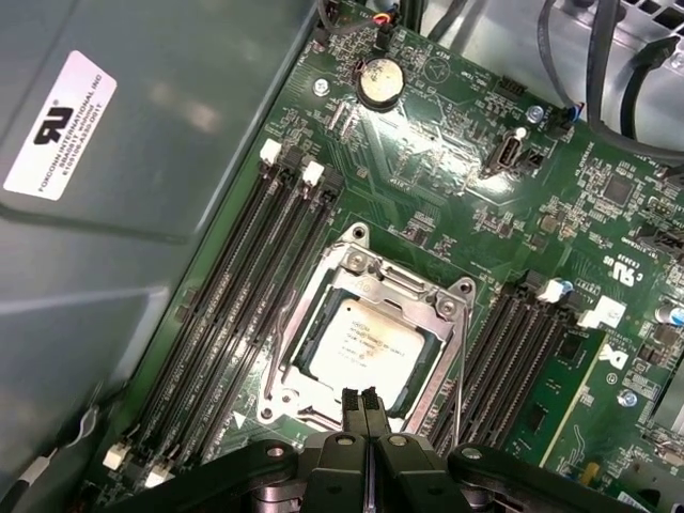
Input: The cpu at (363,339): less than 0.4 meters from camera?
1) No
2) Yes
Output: 2)
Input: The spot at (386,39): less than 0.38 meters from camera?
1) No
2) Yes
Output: 2)
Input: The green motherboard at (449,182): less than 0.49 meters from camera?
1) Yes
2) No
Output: 1)
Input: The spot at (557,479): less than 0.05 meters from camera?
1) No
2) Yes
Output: 1)
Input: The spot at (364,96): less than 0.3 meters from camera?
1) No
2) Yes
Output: 2)
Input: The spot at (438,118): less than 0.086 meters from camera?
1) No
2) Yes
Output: 1)
